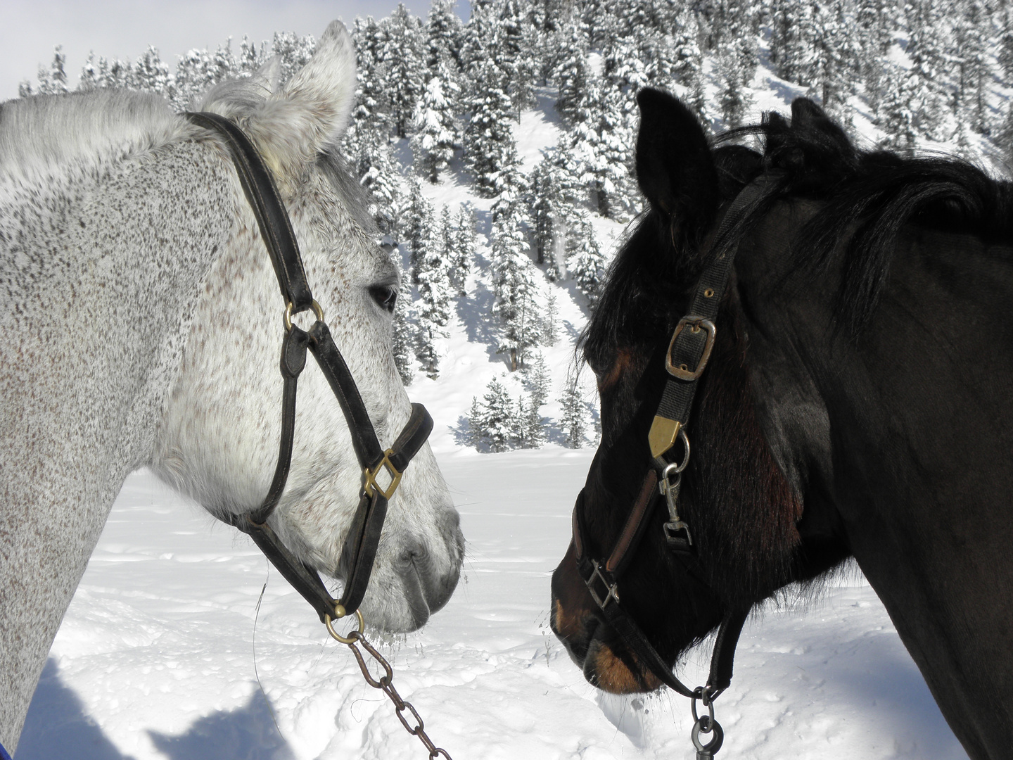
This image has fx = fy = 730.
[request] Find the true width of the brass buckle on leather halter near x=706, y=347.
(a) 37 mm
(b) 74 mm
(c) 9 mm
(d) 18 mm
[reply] (a) 37 mm
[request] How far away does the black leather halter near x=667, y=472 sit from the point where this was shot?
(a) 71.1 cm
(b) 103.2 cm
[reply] (a) 71.1 cm
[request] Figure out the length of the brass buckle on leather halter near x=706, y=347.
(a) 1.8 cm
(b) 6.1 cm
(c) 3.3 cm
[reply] (b) 6.1 cm
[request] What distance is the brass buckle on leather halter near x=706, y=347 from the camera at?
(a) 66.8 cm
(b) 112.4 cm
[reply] (a) 66.8 cm
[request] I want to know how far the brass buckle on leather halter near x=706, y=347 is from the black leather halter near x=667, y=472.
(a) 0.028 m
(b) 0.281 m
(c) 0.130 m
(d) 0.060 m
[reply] (c) 0.130 m
